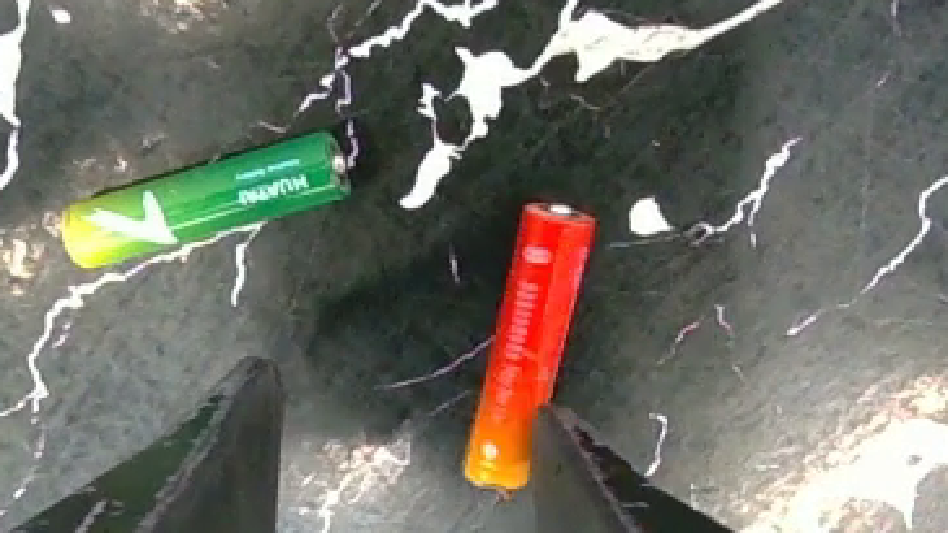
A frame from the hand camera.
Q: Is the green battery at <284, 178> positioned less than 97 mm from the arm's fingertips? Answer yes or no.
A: yes
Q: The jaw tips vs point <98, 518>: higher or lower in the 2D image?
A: higher
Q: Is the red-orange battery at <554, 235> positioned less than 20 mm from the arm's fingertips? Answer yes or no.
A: no
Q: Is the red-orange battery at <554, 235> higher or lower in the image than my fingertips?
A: higher
